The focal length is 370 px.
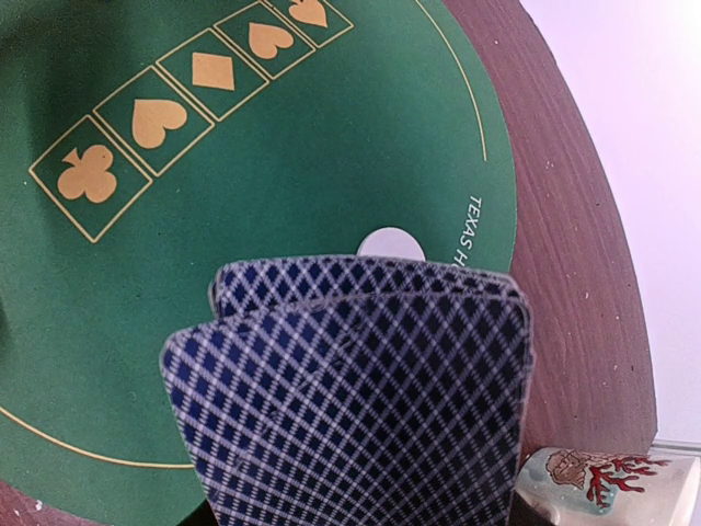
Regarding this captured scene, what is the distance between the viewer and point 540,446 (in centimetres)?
26.6

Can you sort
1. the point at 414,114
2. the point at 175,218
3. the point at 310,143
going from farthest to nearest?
the point at 414,114
the point at 310,143
the point at 175,218

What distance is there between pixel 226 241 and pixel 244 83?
0.307 ft

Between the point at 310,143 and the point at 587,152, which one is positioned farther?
the point at 587,152

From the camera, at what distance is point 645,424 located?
39.1 cm

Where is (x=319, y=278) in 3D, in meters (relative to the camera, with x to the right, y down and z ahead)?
(-0.007, 0.003, 0.067)

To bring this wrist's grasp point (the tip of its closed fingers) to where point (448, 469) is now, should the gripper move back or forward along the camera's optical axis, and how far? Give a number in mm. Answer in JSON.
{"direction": "back", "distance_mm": 36}

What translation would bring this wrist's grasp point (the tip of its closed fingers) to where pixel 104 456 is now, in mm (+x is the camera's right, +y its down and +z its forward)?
(-119, 37, 37)

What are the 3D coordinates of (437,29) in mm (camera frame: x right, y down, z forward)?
(73, -205, 281)

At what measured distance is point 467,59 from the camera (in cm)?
29.1

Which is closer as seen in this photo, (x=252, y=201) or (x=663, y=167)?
(x=252, y=201)

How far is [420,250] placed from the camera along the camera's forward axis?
22.5 centimetres

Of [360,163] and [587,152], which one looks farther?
[587,152]

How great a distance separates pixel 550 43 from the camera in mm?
394

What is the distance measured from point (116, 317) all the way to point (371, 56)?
0.755 ft

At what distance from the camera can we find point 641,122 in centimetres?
34.3

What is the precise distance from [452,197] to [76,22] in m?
0.274

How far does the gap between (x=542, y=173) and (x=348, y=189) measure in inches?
8.46

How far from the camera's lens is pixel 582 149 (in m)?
0.376

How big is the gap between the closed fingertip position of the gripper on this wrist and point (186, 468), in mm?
110

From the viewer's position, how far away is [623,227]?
412 mm

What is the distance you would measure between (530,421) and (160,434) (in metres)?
0.268

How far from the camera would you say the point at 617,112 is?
364 millimetres

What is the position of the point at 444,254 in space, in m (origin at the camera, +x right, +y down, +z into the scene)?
(0.057, -0.003, 0.237)

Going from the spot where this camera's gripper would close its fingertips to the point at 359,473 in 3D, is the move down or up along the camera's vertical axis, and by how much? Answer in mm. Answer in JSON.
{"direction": "up", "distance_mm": 18}

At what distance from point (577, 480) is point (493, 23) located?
1.449 feet

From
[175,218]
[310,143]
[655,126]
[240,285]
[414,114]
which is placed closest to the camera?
[240,285]
